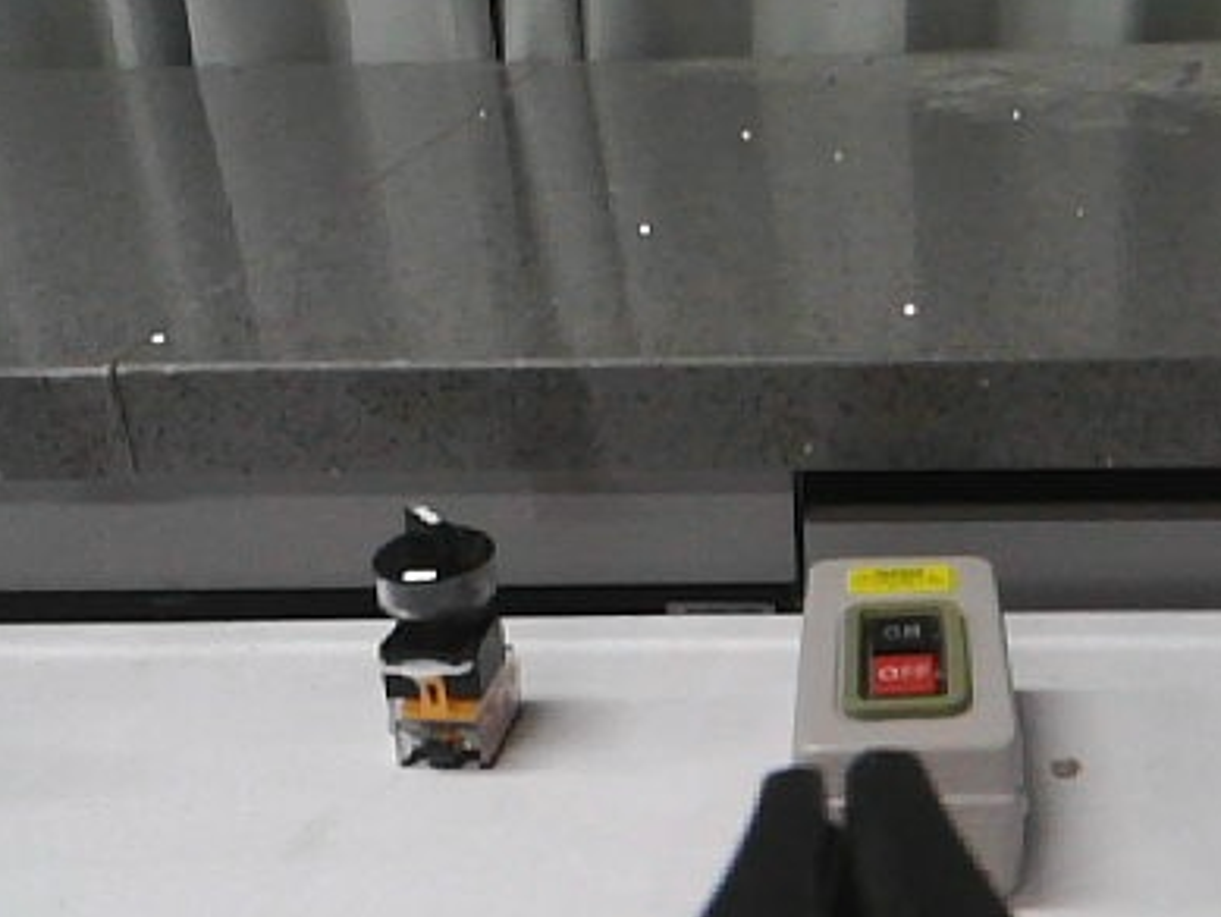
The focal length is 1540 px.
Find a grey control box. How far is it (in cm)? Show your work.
Position in the image: (905, 667)
Endpoints: (795, 725), (1018, 725)
Apparent span = 1018 - 795 = 223 px
Actual span: about 5.6 cm
Depth = focal length * actual span / apparent span = 1540 * 5.6 / 223 = 38.7 cm
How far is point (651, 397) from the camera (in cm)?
50.3
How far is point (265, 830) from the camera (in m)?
0.438
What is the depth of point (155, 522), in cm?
54.8
